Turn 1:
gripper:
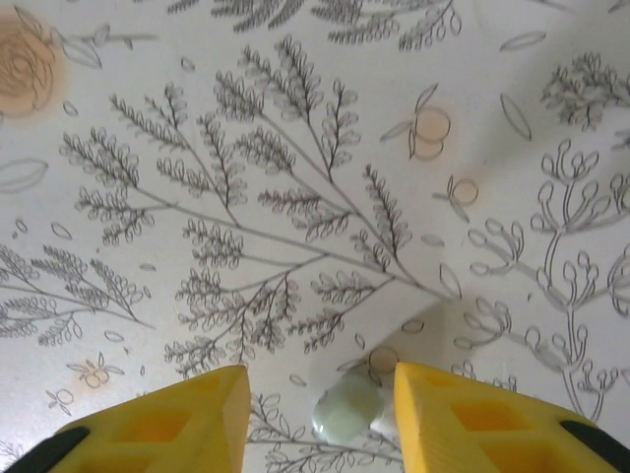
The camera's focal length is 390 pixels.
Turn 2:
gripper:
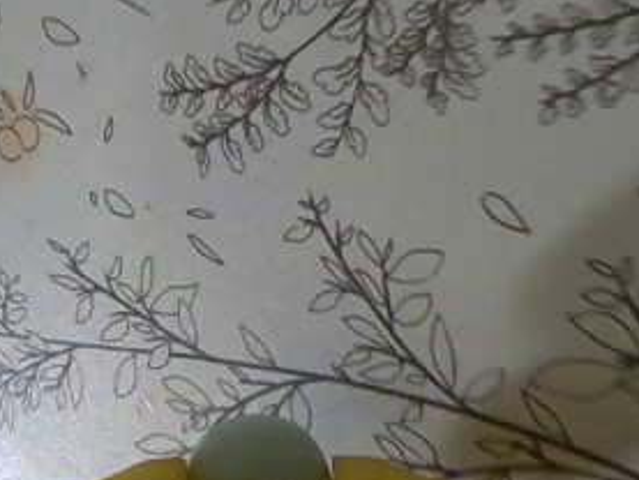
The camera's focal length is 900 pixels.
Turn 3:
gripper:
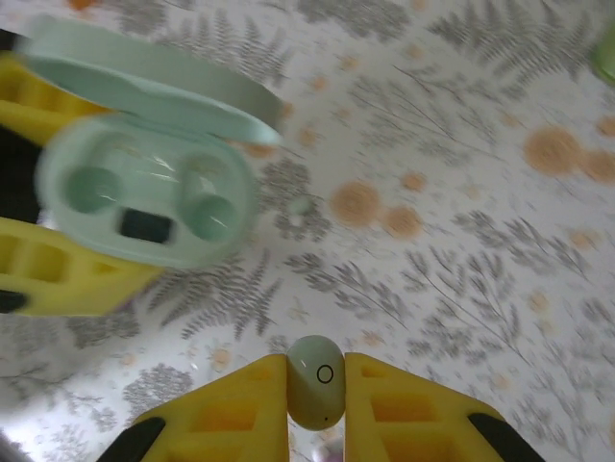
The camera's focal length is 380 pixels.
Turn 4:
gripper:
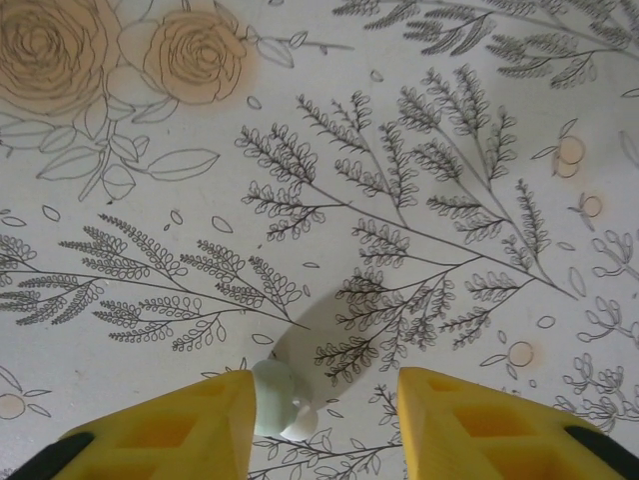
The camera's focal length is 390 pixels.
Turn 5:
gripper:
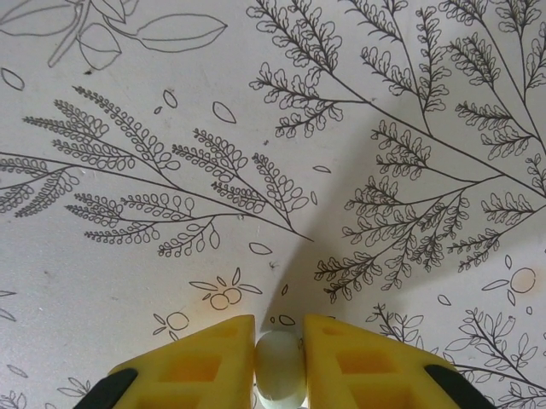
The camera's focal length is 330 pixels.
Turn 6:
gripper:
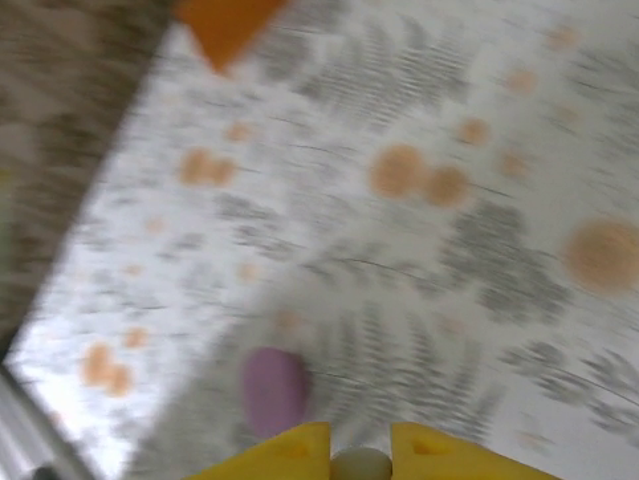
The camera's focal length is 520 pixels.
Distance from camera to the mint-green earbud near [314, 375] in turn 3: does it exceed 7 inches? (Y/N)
N

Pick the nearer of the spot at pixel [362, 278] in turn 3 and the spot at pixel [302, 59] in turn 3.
The spot at pixel [362, 278] in turn 3

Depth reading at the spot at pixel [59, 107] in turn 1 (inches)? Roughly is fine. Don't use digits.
Four inches

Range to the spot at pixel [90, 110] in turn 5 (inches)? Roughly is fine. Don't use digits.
Three inches

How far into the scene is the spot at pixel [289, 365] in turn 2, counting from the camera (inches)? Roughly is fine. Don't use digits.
Four inches

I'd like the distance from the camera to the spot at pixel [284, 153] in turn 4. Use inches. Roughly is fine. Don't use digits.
Five inches

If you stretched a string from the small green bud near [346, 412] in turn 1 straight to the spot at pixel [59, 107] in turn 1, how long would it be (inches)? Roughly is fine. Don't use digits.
Five inches

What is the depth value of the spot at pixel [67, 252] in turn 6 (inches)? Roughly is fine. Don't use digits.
Twenty-three inches

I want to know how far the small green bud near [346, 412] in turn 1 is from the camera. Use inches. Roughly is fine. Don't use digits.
Four inches

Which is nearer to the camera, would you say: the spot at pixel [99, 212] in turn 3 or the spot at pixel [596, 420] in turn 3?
The spot at pixel [99, 212] in turn 3

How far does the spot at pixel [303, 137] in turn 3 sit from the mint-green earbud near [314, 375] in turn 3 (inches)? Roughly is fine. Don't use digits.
Eleven inches

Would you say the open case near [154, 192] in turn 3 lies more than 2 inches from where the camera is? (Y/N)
Y

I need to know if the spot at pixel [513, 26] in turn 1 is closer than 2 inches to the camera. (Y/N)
N

